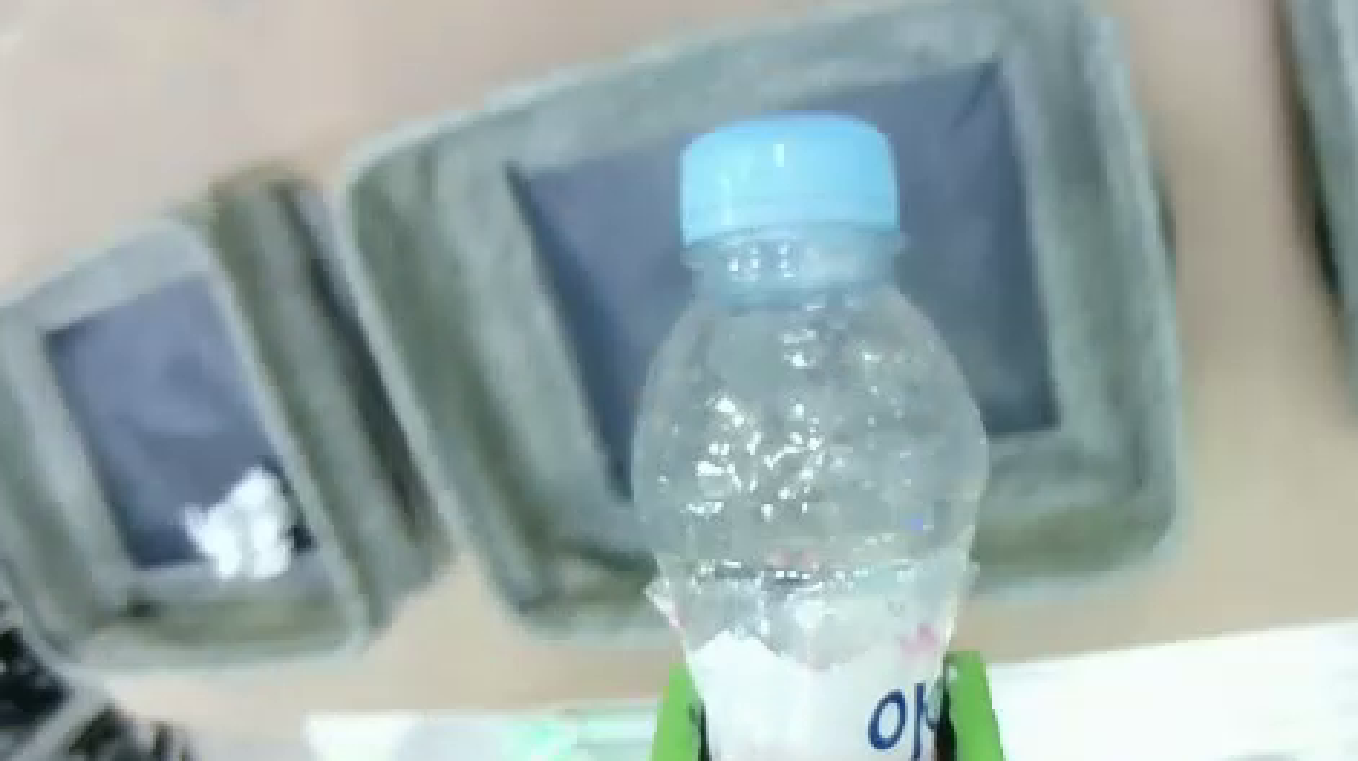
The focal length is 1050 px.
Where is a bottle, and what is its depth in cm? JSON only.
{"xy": [811, 445], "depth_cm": 12.0}
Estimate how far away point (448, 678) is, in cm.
55.9
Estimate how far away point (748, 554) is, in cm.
12.0
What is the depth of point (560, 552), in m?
0.472
